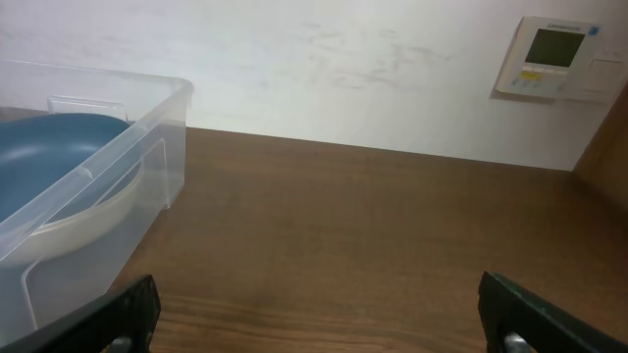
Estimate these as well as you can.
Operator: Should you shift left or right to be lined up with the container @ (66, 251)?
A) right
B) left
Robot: B
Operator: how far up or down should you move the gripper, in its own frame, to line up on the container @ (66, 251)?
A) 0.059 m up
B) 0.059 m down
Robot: B
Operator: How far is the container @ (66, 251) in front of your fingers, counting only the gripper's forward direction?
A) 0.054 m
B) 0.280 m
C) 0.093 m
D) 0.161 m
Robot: C
